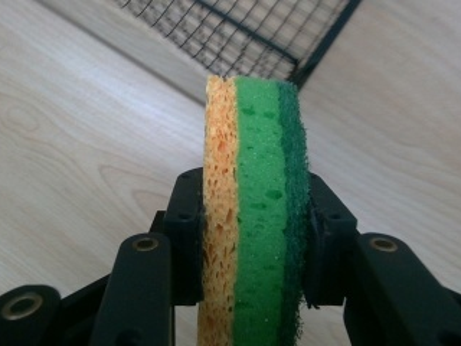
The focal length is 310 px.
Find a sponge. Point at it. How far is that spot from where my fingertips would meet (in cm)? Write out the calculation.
Where the fingertips would meet: at (244, 191), depth ≈ 11.2 cm
Sponge: at (255, 160), depth ≈ 7.9 cm
Ahead = object depth - fingertip depth = 7.9 - 11.2 = -3.3 cm
Right of the fingertips ≈ 0.0 cm
Down from the fingertips ≈ -1.0 cm
Straight-line distance = √(ahead² + right² + down²) = √((-3.3)² + 0.0² + (-1.0)²) = 3.4 cm
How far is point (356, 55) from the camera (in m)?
0.223
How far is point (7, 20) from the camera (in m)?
0.230
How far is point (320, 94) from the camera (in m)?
0.218
